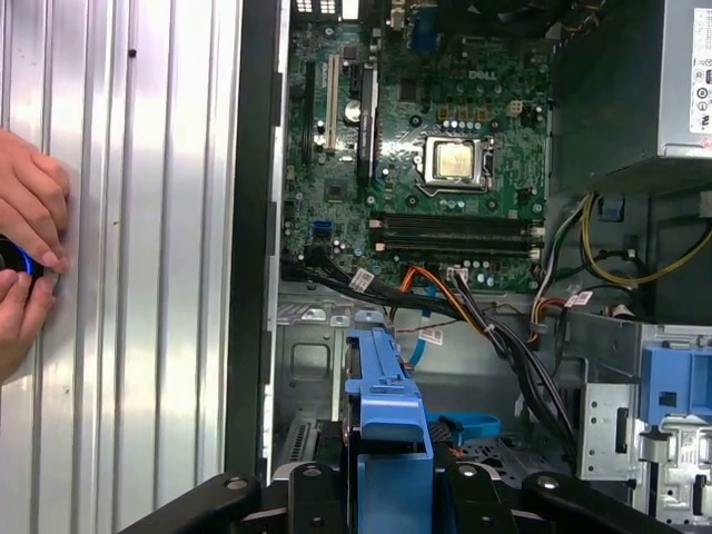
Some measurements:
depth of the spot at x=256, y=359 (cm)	26
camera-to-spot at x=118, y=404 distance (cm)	43
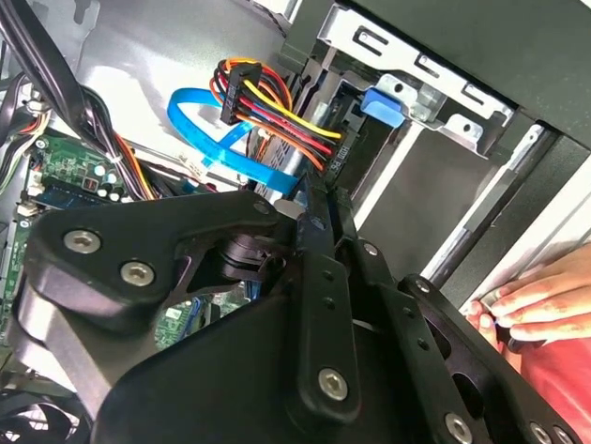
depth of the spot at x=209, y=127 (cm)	30
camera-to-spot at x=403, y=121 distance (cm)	16
